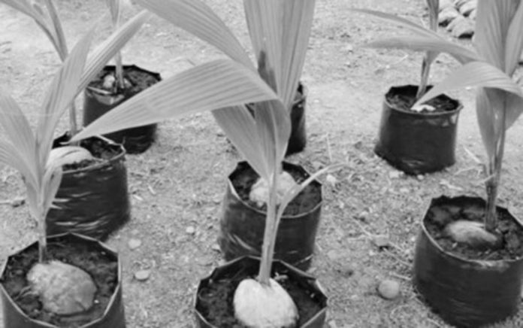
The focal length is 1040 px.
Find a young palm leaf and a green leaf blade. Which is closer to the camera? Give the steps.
Young palm leaf: at (418, 39), depth ≈ 271.1 cm
Green leaf blade: at (185, 97), depth ≈ 217.0 cm
Depths: 217.0 < 271.1
Answer: green leaf blade
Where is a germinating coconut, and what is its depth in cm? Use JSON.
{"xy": [62, 287], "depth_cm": 284.0}
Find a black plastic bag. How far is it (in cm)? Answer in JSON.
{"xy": [254, 224], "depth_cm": 318.4}
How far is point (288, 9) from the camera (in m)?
2.48
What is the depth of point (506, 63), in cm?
289.6
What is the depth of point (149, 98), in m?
2.15
